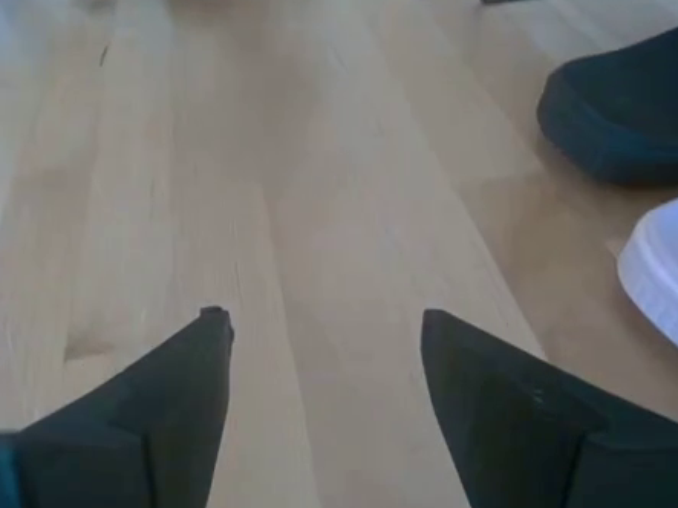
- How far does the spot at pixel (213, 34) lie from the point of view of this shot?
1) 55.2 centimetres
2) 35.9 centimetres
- 2
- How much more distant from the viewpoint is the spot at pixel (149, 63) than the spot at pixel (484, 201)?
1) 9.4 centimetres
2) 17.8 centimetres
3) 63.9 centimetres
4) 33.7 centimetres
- 1
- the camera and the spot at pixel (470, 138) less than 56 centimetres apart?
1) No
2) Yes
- 2
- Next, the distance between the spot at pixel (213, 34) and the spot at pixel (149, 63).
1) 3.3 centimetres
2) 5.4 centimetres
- 2
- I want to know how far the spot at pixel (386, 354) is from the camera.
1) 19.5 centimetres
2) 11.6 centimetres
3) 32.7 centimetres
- 1
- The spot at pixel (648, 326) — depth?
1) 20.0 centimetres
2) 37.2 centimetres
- 1
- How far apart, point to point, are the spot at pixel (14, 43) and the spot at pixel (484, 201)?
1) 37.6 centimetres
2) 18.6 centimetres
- 1
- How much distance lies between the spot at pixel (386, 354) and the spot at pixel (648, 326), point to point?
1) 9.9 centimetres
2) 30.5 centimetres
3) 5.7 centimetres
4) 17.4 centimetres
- 1
